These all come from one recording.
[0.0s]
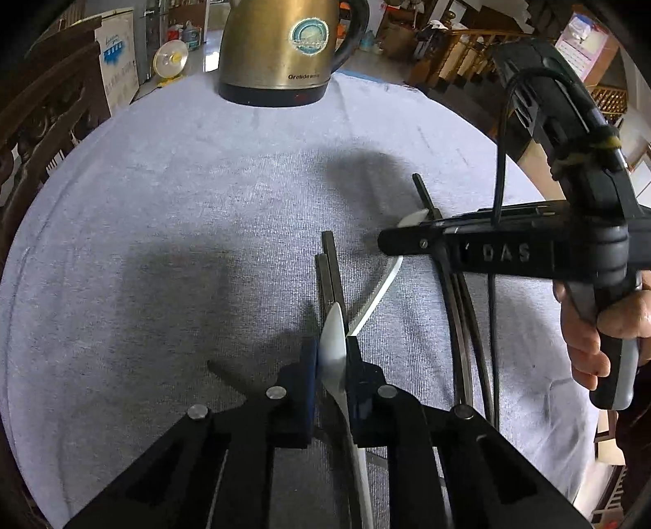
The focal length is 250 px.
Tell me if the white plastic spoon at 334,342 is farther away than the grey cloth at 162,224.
No
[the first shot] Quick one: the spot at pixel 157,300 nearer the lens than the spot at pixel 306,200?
Yes
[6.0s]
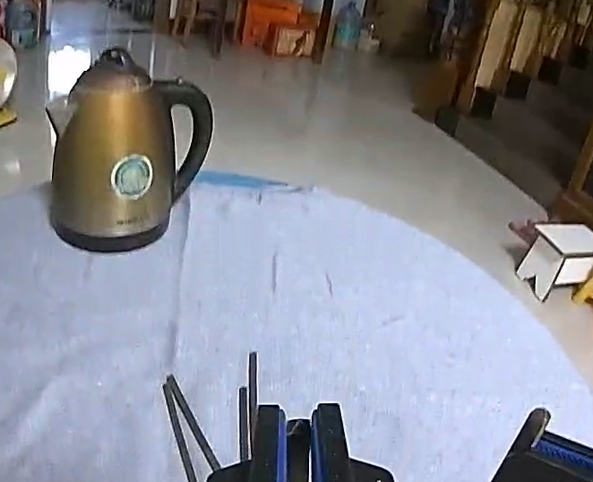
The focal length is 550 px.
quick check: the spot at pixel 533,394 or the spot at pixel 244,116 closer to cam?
The spot at pixel 533,394
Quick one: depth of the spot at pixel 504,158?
273.8 centimeters
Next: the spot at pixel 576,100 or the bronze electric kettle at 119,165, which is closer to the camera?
The bronze electric kettle at 119,165
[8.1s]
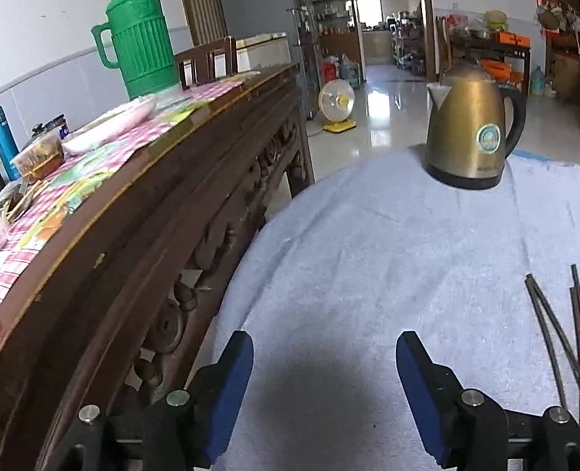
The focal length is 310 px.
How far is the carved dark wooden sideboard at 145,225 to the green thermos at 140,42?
49.0 centimeters
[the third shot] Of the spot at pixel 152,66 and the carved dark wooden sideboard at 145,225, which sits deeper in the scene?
The spot at pixel 152,66
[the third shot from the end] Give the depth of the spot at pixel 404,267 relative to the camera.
17.3 centimeters
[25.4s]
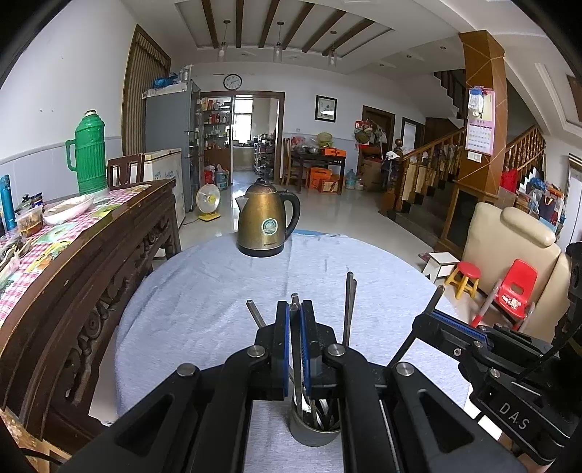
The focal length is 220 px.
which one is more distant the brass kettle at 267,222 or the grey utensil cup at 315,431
The brass kettle
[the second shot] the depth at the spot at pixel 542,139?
269.9 centimeters
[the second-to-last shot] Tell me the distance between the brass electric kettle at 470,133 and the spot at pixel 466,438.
48.6 centimeters
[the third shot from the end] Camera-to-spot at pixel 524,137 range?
279.6 centimeters
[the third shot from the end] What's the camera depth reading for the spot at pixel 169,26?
414.9 centimeters
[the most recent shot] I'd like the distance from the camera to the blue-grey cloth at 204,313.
43.8 centimeters
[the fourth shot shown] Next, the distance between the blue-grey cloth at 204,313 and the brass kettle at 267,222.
31.2 centimeters
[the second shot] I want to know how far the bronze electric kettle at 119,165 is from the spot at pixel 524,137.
268.9 centimeters
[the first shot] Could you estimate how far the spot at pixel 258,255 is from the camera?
15.3 centimeters
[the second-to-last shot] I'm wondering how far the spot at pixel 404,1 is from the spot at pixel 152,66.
450.2 centimeters
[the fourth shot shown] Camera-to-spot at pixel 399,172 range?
277.1 centimeters
